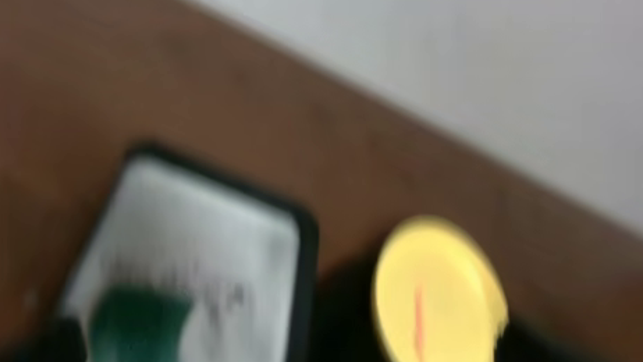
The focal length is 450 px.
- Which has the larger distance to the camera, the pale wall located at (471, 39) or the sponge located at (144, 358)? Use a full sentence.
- Measured from the camera, the farther of the pale wall located at (471, 39) and the sponge located at (144, 358) is the pale wall.
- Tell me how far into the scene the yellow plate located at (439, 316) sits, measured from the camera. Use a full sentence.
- Measured from the camera, the yellow plate located at (439, 316) is 49 centimetres away.
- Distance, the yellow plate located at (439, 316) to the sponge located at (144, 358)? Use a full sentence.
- The distance separating the yellow plate located at (439, 316) and the sponge located at (144, 358) is roughly 31 centimetres.
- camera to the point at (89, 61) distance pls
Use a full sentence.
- The point at (89, 61) has a depth from the camera of 44 centimetres.
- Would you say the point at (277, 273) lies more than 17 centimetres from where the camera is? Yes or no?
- Yes.
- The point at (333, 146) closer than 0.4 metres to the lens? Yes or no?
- No.
